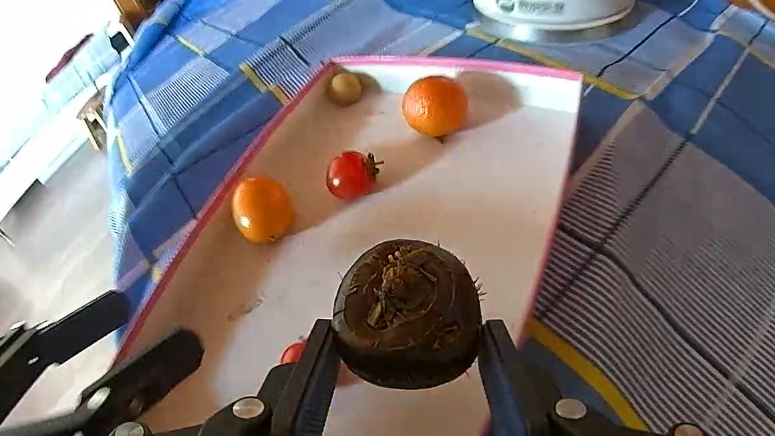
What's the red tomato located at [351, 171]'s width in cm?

approx. 2.8 centimeters

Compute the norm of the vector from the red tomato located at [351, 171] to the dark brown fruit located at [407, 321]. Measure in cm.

approx. 13.3 centimeters

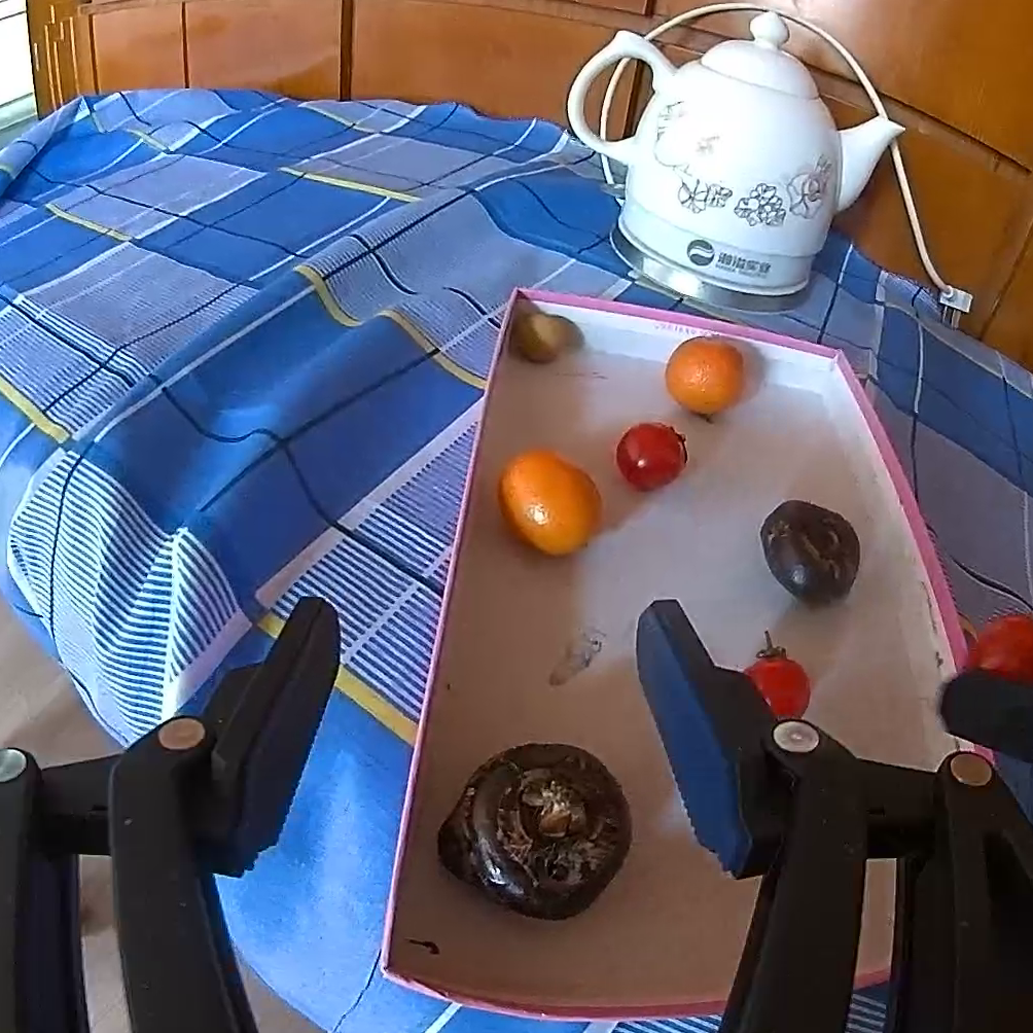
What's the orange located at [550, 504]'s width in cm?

approx. 3.9 centimeters

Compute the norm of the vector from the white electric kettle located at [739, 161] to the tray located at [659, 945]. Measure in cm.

approx. 38.8 centimeters

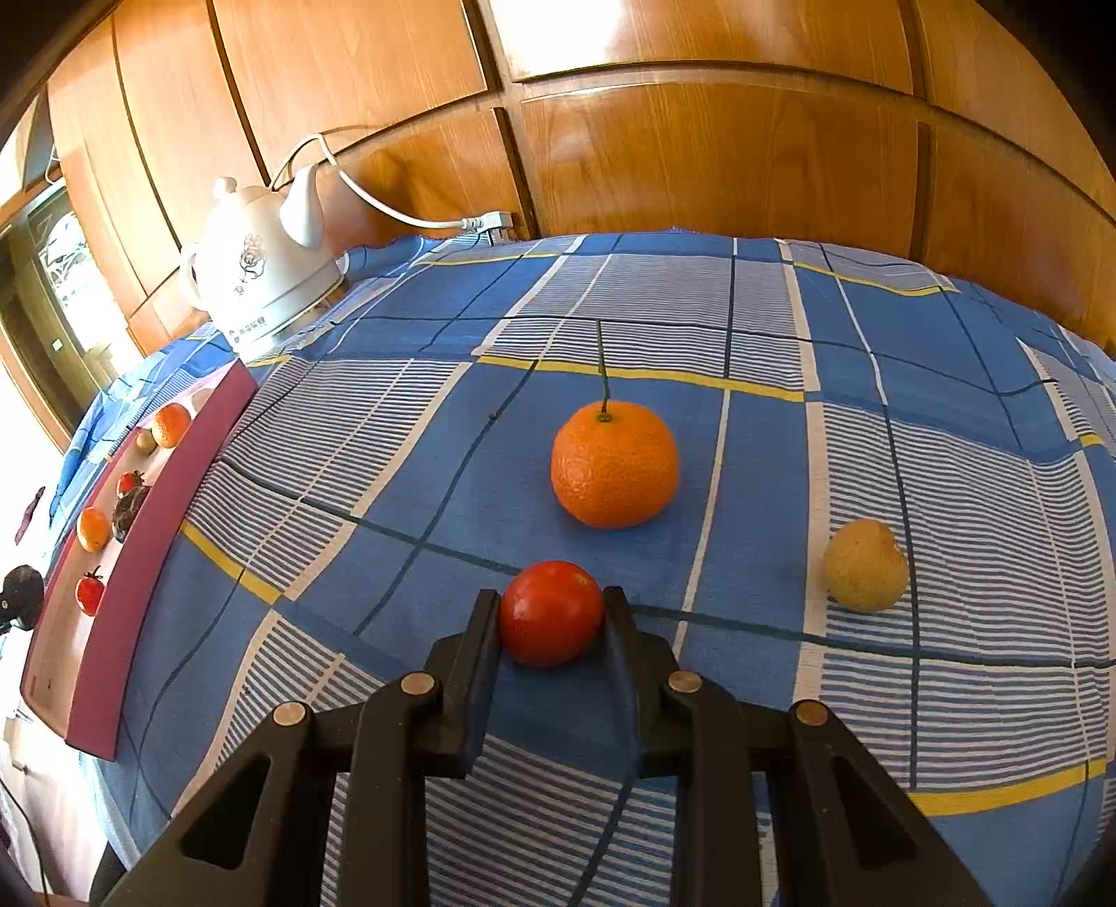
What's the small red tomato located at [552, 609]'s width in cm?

approx. 2.7 centimeters

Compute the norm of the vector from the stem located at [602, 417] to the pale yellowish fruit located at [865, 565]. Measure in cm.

approx. 9.0 centimeters

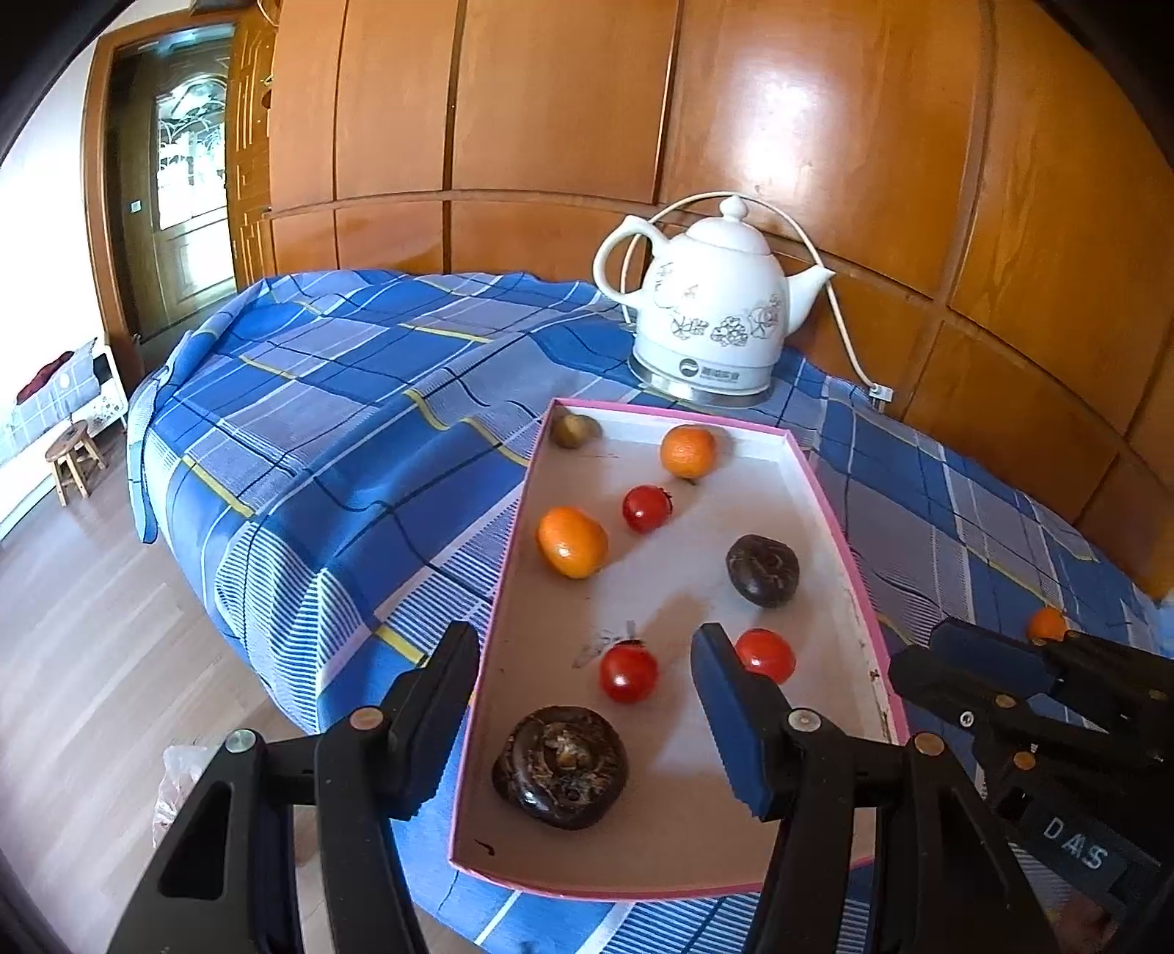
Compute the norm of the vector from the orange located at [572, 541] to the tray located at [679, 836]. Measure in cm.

approx. 14.6 centimeters

